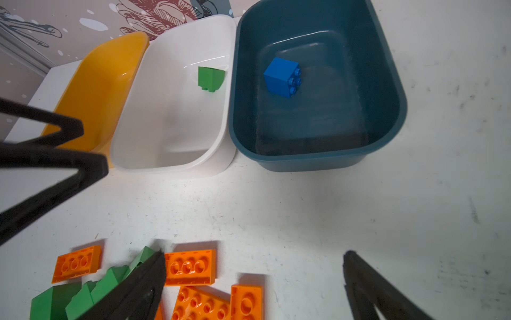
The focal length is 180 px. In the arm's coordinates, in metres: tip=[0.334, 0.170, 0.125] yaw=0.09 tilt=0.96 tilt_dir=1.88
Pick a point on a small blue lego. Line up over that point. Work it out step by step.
Small blue lego: at (283, 72)
Going straight down, the gripper lands at: (284, 255)
Error right in the picture ≈ 0.021 m
Error up in the picture ≈ 0.205 m
Picture right, in the arm's axes = (cos(yaw), sin(yaw)) = (cos(0.09), sin(0.09)) = (0.996, 0.090)
Picture up, in the arm's axes = (-sin(yaw), cos(yaw)) = (-0.090, 0.996)
Move = error right * picture right + error up * picture up = 0.021 * (0.996, 0.090) + 0.205 * (-0.090, 0.996) = (0.002, 0.206) m
New position = tip + move = (0.334, 0.170) + (0.002, 0.206) = (0.336, 0.376) m
Distance to move = sqrt(0.002^2 + 0.206^2) = 0.206 m
Lined up before the move (within 0.02 m)? 0.206 >= 0.02, so no
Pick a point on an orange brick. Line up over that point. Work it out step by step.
Orange brick: at (78, 263)
Going straight down, the gripper lands at: (284, 255)
Error right in the picture ≈ -0.279 m
Error up in the picture ≈ -0.008 m
Picture right, in the arm's axes = (cos(yaw), sin(yaw)) = (cos(0.09), sin(0.09)) = (0.996, 0.090)
Picture up, in the arm's axes = (-sin(yaw), cos(yaw)) = (-0.090, 0.996)
Move = error right * picture right + error up * picture up = -0.279 * (0.996, 0.090) + (-0.008) * (-0.090, 0.996) = (-0.277, -0.033) m
New position = tip + move = (0.334, 0.170) + (-0.277, -0.033) = (0.057, 0.137) m
Distance to move = sqrt((-0.277)^2 + (-0.033)^2) = 0.279 m
Lined up before the move (within 0.02 m)? 0.279 >= 0.02, so no
